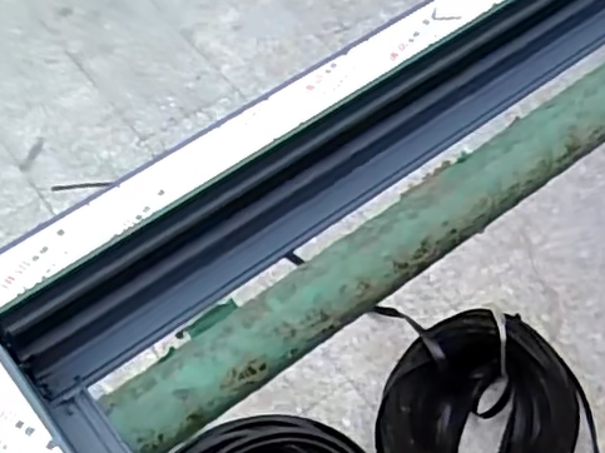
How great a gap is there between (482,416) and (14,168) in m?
1.352

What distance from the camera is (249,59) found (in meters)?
2.237

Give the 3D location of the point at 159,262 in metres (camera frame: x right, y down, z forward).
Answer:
(-0.085, 0.023, 0.465)

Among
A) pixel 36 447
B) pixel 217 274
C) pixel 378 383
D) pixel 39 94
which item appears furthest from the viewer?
pixel 39 94

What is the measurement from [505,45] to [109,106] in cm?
172.1

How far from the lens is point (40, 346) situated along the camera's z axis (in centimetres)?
44.1

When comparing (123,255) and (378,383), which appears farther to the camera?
(378,383)

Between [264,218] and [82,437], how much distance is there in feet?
0.578

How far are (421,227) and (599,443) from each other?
118.6 centimetres

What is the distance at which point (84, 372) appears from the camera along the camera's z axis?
0.457 m

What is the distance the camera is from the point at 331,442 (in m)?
1.472

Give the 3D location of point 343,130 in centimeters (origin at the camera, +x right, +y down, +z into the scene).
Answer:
(2.7, -6.0, 50.0)

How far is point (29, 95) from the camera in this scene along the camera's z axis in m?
2.202

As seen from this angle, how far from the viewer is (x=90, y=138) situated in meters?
2.091

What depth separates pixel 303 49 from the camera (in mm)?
2299

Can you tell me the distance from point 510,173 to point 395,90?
0.104 meters

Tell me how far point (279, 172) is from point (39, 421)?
208 mm

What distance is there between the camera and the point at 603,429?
149.6 cm

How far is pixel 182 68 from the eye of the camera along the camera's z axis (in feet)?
7.198

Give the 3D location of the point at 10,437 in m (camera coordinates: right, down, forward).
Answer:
(-0.138, 0.100, 0.358)

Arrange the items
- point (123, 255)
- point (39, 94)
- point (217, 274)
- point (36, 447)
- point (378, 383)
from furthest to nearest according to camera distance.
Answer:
point (39, 94) → point (378, 383) → point (217, 274) → point (123, 255) → point (36, 447)

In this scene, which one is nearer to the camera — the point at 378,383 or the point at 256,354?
the point at 256,354
